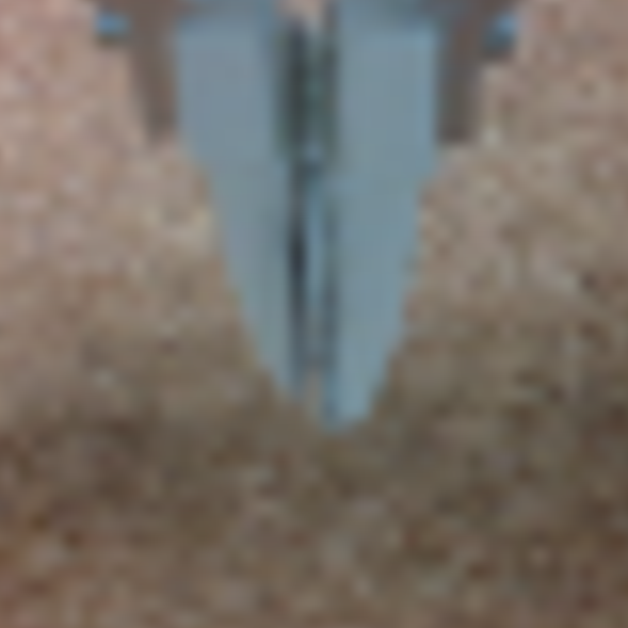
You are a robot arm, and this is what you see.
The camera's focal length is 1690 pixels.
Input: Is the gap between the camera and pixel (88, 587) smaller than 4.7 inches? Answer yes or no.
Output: no
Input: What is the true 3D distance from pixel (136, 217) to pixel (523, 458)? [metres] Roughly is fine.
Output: 0.06 metres
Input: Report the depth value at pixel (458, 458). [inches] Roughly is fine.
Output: 8 inches
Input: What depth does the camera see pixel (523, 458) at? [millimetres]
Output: 195 millimetres
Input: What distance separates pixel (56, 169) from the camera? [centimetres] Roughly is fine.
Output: 23 centimetres
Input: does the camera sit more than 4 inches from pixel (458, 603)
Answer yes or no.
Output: yes
